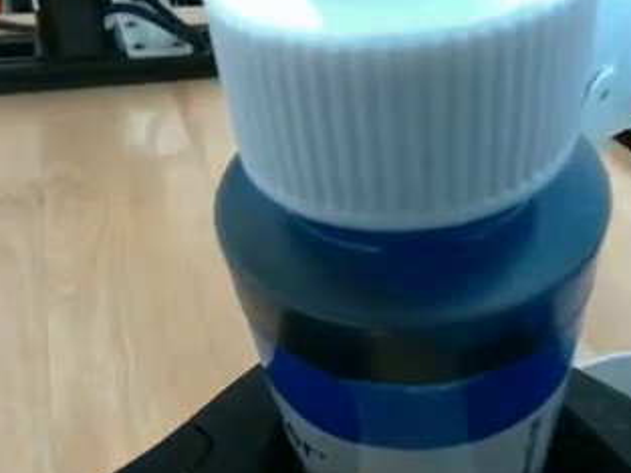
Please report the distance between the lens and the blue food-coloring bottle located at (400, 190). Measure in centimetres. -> 4.9
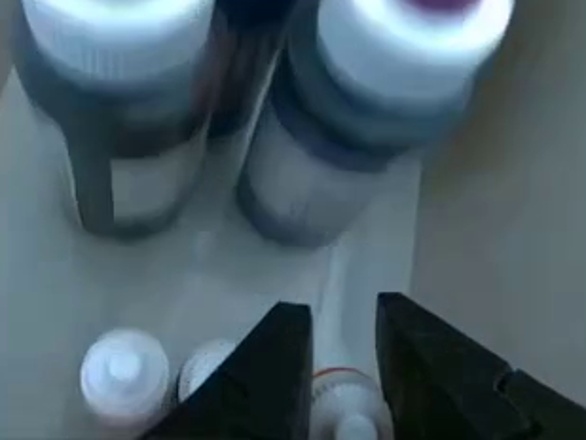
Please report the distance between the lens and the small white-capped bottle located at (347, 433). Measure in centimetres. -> 9.2
